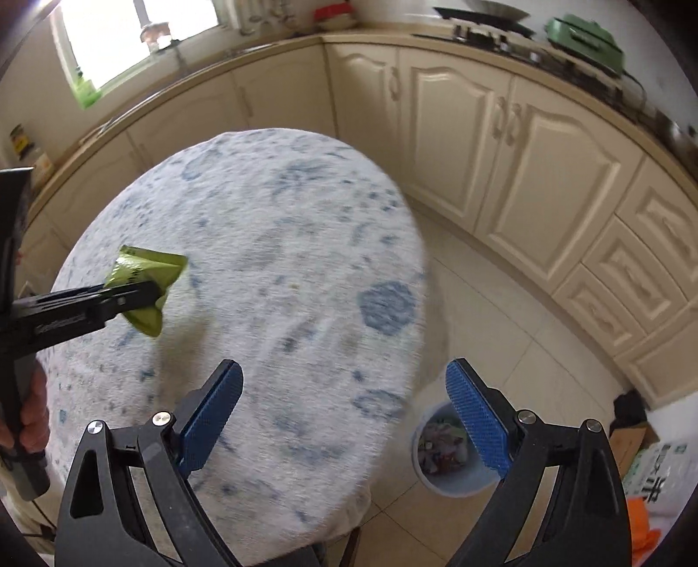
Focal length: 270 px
farther from lens, the white trash bin at x=441, y=479 or the table at x=271, y=271: The white trash bin
sensor-to-spot at x=207, y=163 distance: 324 mm
3D dist the table at x=271, y=271 to the white trash bin at x=441, y=479: 719 mm
Euclidean distance the spot at x=412, y=474 to the spot at x=484, y=206: 909 mm
the spot at x=281, y=166 distance to camera: 282 mm
the spot at x=412, y=474/the spot at x=180, y=412 closer to camera: The spot at x=180, y=412
straight-line distance the spot at x=206, y=361 to the spot at x=281, y=166: 224 mm
distant one of the spot at x=206, y=361, the spot at x=484, y=206: The spot at x=484, y=206
